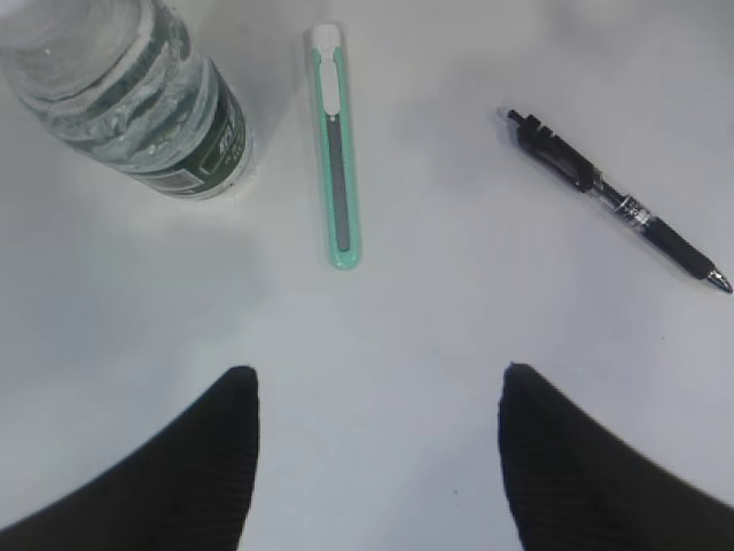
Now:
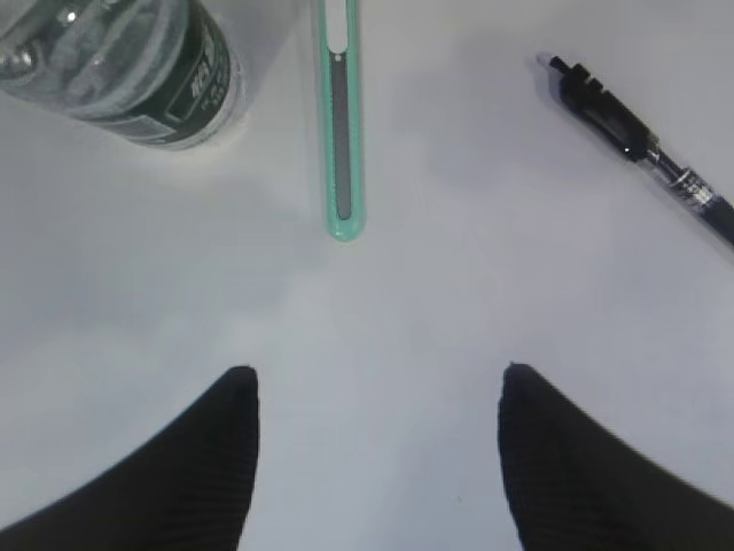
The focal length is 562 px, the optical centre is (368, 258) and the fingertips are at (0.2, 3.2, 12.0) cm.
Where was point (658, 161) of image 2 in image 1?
[603, 190]
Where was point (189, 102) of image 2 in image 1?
[216, 158]
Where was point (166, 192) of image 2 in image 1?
[190, 236]
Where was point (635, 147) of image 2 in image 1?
[583, 181]
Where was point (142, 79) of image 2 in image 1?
[187, 139]
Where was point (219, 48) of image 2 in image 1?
[238, 115]
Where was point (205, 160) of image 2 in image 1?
[224, 207]
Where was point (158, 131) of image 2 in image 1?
[191, 183]
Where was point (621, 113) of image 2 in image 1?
[569, 153]
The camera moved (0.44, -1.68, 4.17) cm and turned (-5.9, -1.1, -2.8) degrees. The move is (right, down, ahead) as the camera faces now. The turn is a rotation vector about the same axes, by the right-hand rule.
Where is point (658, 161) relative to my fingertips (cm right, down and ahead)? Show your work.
In image 1: (603, 190)
Lens distortion: small
Corrected for the turn = (603, 190) rotated by (5.9, 1.1, 2.8) degrees = (624, 142)
Shift in x = 624 - 658 = -34 px
Pixels from centre = 624 - 368 = 256 px
Depth = (focal length * move right - pixels from centre * move ahead) / shift = (562 * 0.44 - 256 * 4.17) / (-34) = (247.28 - 1067.52) / (-34) = -820.24 / (-34) = 24.1 cm
Right of the camera = (x - centre x) * depth / focal length = (658 - 368) * 24.1 / 562 = 12.4 cm
Down from the camera = (y - centre y) * depth / focal length = (161 - 258) * 24.1 / 562 = -4.2 cm
From the fingertips = (right, down, depth) - fingertips = (12.4, -4.2, 24.1) - (0.2, 3.2, 12.0) = (12.2, -7.4, 12.1) cm
Would the fingertips close on that exact spot? no
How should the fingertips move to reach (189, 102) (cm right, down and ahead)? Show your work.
In image 1: (216, 158)
Lens distortion: small
Corrected for the turn = (216, 158) rotated by (5.9, 1.1, 2.8) degrees = (231, 90)
Shift in x = 231 - 189 = 42 px
Pixels from centre = 231 - 368 = -137 px
Depth = (focal length * move right - pixels from centre * move ahead) / shift = (562 * 0.44 - (-137) * 4.17) / 42 = (247.28 - (-571.29)) / 42 = 818.57 / 42 = 19.5 cm
Right of the camera: about -6.1 cm
Down from the camera: about -5.3 cm
From the fingertips = (right, down, depth) - fingertips = (-6.1, -5.3, 19.5) - (0.2, 3.2, 12.0) = (-6.3, -8.5, 7.5) cm
Would the fingertips close on that exact spot? no
